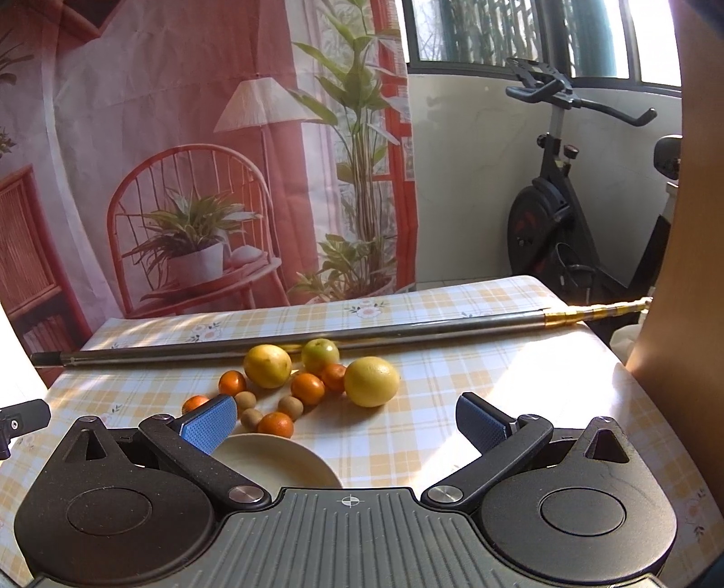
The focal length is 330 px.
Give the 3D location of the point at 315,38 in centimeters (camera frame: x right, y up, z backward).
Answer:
(-7.9, 71.1, -64.8)

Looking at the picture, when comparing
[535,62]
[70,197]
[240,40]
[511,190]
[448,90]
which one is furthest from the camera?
[511,190]

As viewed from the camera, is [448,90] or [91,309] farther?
[448,90]

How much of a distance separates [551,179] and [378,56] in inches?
28.03

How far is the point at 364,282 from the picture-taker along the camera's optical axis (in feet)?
3.503

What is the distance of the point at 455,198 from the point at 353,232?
66.2 centimetres

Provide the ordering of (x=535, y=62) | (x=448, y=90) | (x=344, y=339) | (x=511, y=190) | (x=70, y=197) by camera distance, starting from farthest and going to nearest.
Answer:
(x=511, y=190), (x=448, y=90), (x=535, y=62), (x=70, y=197), (x=344, y=339)

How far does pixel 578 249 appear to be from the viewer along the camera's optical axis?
2.852ft

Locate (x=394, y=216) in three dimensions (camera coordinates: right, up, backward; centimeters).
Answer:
(15.1, 31.4, -102.8)

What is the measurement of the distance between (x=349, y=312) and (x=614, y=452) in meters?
0.496

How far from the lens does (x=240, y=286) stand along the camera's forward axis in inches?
32.91

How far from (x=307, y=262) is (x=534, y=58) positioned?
1.511m

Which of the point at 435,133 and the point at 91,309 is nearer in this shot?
the point at 91,309

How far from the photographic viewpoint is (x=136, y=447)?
0.076 m

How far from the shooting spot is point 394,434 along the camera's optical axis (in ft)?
1.101

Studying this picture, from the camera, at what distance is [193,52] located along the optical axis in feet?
1.697

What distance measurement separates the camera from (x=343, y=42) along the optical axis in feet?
2.264

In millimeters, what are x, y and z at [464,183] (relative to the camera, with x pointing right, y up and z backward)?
(514, 581, -1339)

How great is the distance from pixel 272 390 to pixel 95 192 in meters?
0.583

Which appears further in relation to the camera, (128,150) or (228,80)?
(228,80)

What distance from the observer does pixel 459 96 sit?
45.41 inches

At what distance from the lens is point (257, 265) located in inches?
33.38

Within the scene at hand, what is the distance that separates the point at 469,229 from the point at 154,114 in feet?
4.343
